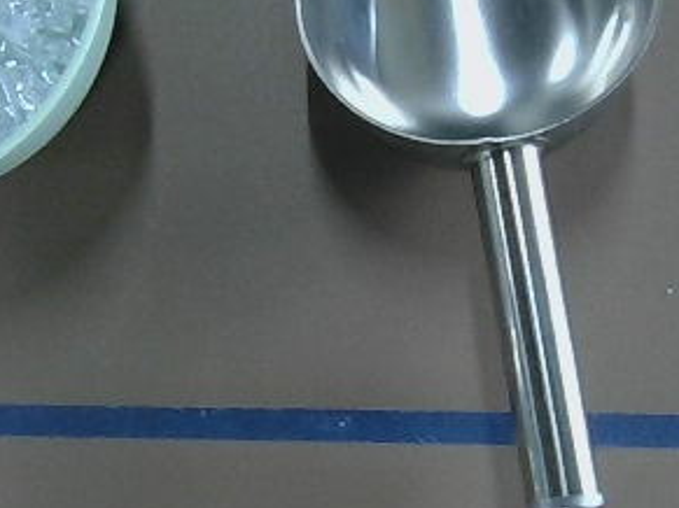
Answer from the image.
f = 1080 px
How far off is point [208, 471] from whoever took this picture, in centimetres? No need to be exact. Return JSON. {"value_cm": 32}
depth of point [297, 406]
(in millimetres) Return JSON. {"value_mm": 324}
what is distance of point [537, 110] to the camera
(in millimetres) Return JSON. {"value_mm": 286}
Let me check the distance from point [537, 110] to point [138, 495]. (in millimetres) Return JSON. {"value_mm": 164}
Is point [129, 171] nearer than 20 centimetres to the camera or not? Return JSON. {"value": false}
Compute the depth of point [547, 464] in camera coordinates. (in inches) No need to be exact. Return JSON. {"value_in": 10}
